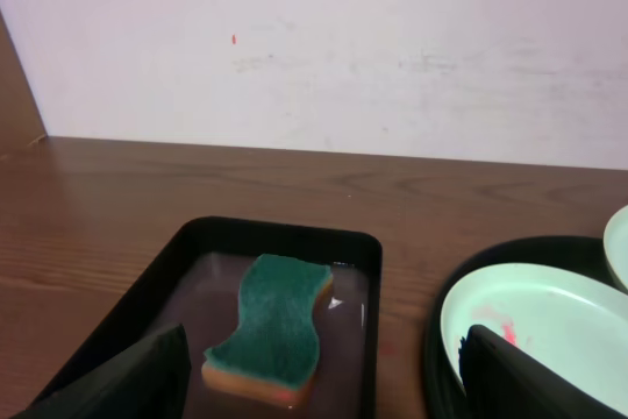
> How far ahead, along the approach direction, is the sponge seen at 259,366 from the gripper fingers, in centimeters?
10.3
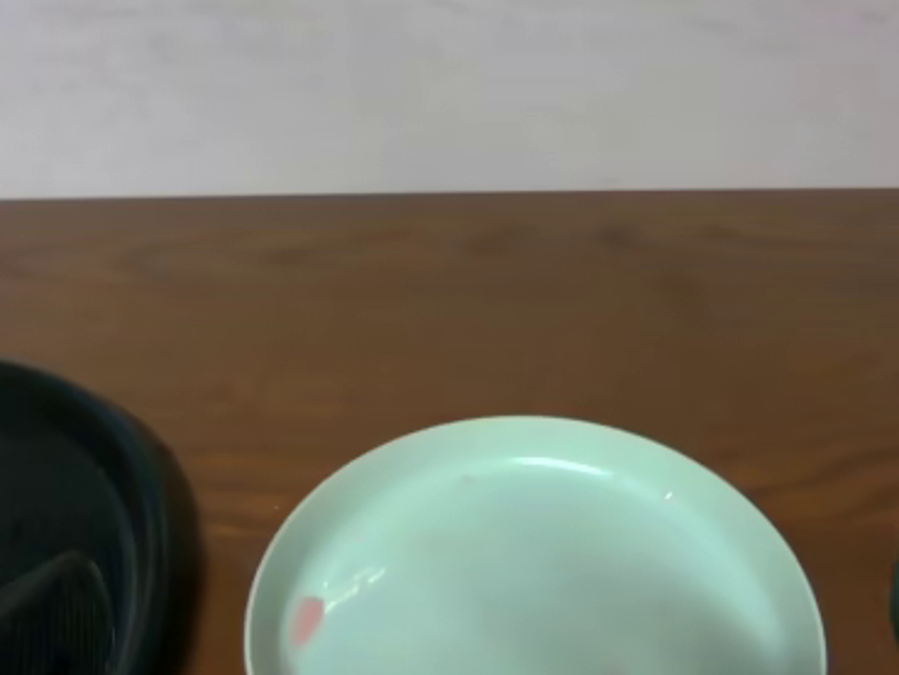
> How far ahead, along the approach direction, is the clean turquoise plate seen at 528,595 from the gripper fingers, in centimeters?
15.3
